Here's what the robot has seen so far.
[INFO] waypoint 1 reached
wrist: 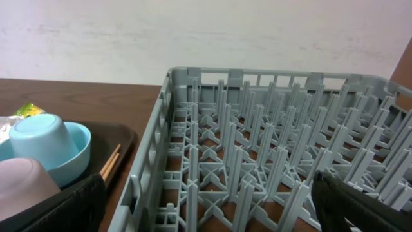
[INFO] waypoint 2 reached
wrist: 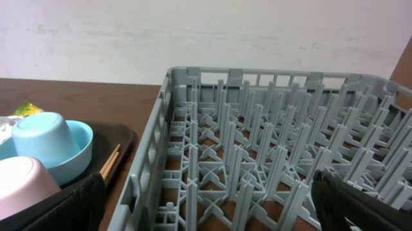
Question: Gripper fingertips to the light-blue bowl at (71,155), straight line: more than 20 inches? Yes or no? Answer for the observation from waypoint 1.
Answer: No

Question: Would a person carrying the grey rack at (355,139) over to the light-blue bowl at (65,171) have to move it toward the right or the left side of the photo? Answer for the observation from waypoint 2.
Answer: left

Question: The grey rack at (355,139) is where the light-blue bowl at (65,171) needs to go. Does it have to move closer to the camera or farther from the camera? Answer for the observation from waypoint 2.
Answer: farther

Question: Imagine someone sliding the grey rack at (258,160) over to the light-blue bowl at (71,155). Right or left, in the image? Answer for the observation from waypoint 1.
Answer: left

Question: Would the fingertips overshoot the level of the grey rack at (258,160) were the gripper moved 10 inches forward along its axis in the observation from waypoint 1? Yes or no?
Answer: Yes

